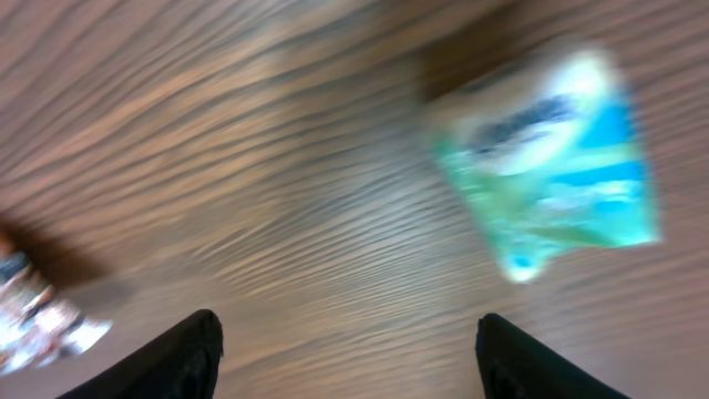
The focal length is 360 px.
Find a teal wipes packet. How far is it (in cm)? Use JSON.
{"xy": [537, 151], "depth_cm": 10.5}
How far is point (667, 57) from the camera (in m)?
0.114
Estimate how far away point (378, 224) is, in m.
0.164
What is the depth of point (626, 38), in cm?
11.2
